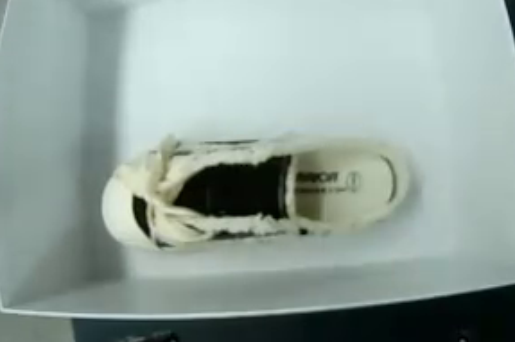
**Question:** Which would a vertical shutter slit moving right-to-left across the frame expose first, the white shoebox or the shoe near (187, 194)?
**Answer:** the white shoebox

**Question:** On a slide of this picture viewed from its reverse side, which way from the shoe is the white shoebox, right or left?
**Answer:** left

